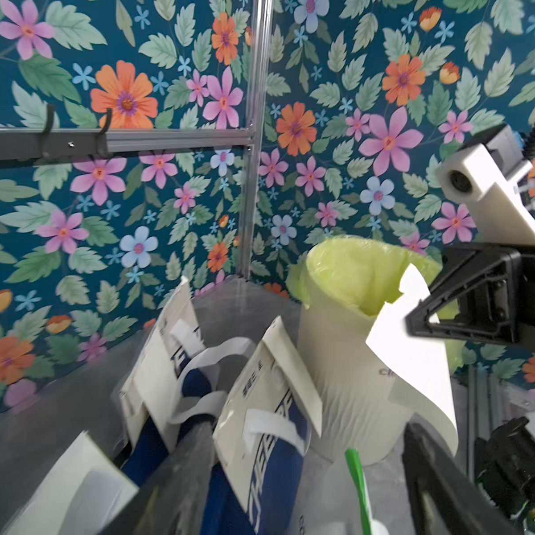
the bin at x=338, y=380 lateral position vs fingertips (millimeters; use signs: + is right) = 39
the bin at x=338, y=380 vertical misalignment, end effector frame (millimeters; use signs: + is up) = -250
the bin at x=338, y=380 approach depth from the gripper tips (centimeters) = 26.4
